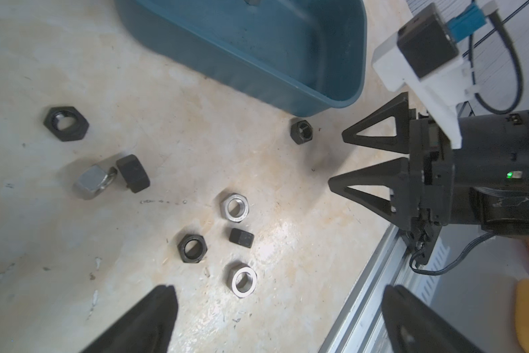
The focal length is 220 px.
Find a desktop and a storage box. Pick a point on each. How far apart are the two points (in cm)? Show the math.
Desktop: at (31, 55), depth ≈ 15.7 cm
Storage box: at (256, 66), depth ≈ 17.5 cm
Offset in the image plane ≈ 15.6 cm
Depth offset = 17.5 - 15.7 = 1.8 cm
Straight-line distance = √(offset in the image plane² + depth offset²) = √(15.6² + 1.8²) = 15.7 cm
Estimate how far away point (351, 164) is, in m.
0.30
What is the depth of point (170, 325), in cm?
8.9
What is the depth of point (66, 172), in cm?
15.7
